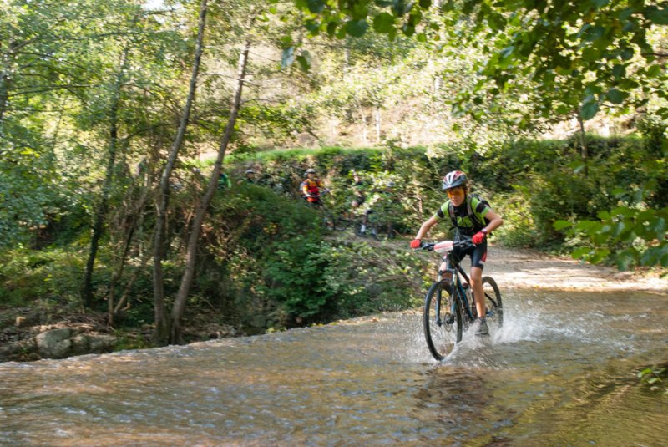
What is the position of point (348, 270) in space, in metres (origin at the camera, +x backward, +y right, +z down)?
(-14.80, 0.37, 1.17)

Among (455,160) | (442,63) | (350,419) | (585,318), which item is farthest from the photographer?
(455,160)

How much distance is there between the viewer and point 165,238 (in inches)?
631

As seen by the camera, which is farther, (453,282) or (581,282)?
(581,282)

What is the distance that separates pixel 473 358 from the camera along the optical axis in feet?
21.2

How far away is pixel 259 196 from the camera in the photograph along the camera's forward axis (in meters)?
18.7

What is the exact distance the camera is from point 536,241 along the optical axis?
63.6 ft

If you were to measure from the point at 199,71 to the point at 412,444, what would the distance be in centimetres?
1311

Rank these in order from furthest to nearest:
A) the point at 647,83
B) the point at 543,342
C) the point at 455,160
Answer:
the point at 455,160 → the point at 543,342 → the point at 647,83

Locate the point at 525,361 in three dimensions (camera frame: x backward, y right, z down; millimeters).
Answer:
(-6340, 2055, 1477)

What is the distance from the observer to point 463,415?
4484mm

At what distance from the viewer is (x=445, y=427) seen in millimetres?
4219

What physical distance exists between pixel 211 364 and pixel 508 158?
61.1ft

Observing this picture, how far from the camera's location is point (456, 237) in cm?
727

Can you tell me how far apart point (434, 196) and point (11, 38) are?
10.6 metres

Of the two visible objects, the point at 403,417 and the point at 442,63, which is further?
the point at 442,63

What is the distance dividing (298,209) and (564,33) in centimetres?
1333

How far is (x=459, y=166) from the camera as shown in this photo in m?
23.3

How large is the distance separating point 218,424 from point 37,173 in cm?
1084

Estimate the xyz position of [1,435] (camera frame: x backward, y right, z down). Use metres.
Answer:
(-3.88, -2.19, 1.39)

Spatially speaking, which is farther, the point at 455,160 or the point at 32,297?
the point at 455,160

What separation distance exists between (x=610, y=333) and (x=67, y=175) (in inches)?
484

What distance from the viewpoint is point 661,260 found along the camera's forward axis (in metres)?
3.83
